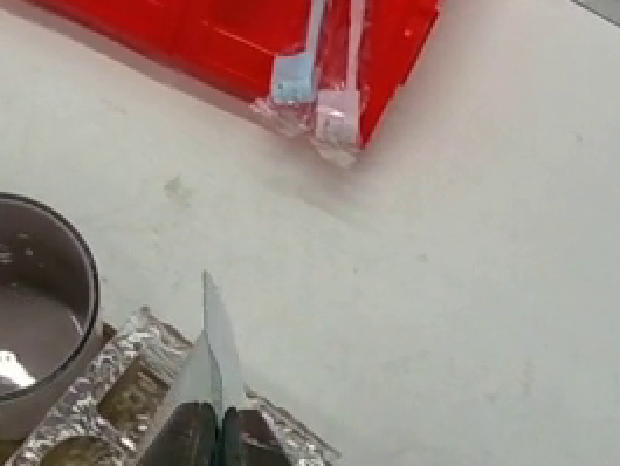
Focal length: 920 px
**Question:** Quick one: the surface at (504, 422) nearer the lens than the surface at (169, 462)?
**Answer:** no

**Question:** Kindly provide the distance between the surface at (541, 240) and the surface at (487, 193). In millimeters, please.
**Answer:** 41

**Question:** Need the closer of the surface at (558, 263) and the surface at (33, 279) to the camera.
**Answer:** surface at (33, 279)

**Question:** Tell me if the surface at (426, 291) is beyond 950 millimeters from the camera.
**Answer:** no

